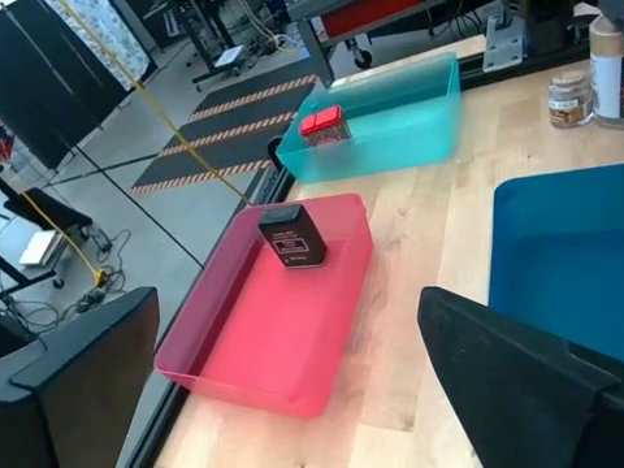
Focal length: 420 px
Counting only the direction the gripper points, the pink tray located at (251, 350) is ahead of the jaw tips by 31.9 centimetres.
Counting only the direction the gripper points, the black box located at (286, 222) is ahead of the jaw tips by 37.8 centimetres.
To reach the pink tray, the hand has to go left.
